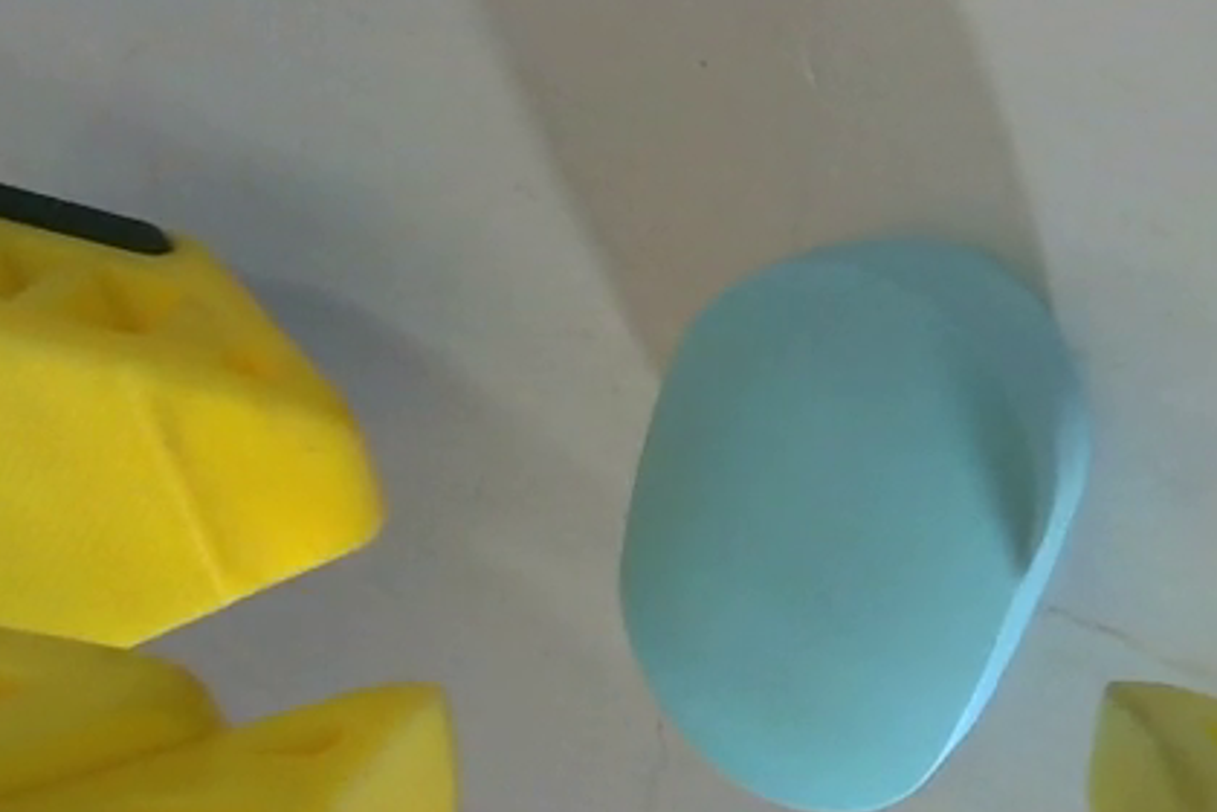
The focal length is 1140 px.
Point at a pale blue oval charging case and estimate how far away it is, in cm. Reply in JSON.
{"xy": [864, 456], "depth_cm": 10.2}
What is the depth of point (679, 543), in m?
0.12
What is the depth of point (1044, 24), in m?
0.11
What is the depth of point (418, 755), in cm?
8.7
